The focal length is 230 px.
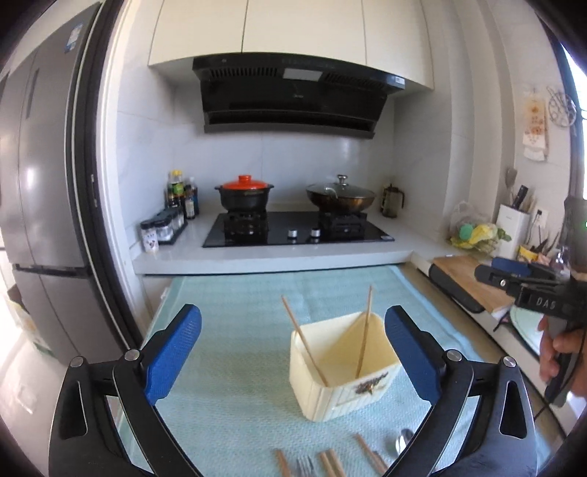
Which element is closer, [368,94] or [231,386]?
[231,386]

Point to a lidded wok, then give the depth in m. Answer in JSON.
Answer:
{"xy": [339, 198], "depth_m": 0.844}

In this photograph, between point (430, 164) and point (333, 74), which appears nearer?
point (333, 74)

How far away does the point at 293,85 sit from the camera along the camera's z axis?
82.1 centimetres

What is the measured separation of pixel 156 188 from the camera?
84.1cm

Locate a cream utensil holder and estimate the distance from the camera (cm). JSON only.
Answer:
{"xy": [352, 389], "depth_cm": 24.8}

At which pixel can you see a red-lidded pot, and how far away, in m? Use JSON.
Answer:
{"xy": [243, 195], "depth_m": 0.840}

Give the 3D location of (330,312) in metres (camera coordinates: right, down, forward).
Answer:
(0.100, 0.177, 0.555)

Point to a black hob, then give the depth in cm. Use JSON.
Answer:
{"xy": [297, 230], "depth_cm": 90.7}

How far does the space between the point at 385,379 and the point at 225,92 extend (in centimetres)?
108.9

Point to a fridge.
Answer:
(43, 183)

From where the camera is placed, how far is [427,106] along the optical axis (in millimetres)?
809

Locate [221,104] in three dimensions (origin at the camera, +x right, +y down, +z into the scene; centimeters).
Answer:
(-31.4, -61.9, 83.9)

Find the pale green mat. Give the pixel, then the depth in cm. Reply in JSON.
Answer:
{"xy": [228, 312], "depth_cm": 53.5}

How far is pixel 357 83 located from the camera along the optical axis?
793 millimetres

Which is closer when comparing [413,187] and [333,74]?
[333,74]

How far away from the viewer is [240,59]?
24.08 inches

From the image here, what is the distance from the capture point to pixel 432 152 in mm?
855

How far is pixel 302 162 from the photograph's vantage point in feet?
3.79

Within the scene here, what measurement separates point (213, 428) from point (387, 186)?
1.37m

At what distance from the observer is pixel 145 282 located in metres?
0.67

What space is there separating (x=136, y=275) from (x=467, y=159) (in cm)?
143.8

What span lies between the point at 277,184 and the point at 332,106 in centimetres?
50.0
